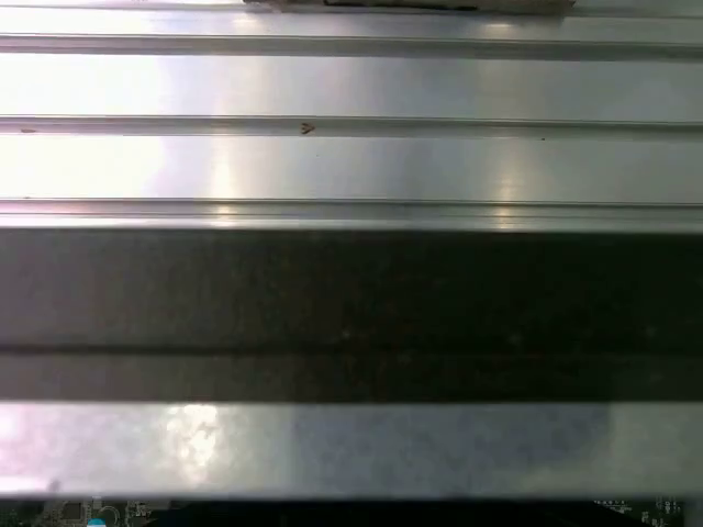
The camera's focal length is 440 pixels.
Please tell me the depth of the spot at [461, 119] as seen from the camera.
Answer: 21 centimetres
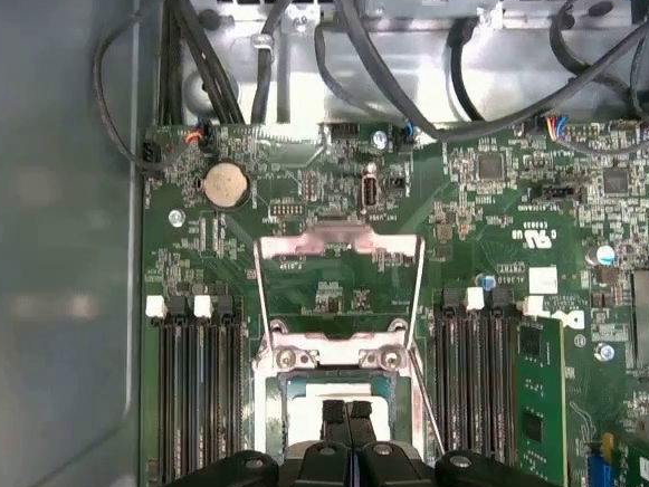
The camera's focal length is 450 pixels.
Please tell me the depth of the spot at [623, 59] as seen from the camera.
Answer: 21 centimetres
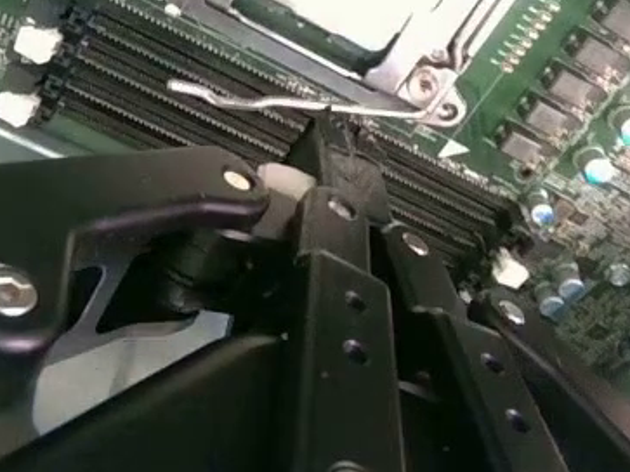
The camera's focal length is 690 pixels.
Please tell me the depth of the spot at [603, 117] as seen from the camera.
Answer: 19 centimetres
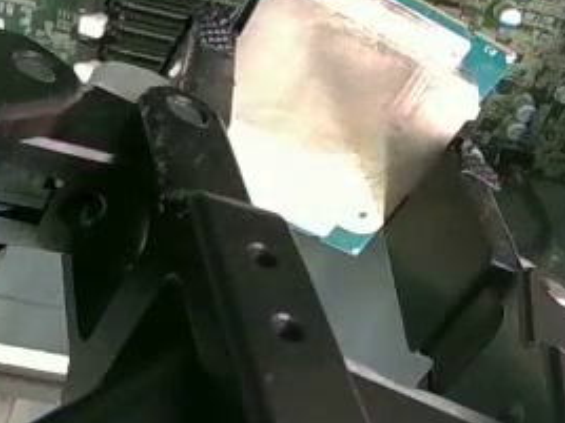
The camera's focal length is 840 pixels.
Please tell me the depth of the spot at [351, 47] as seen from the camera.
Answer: 14 centimetres
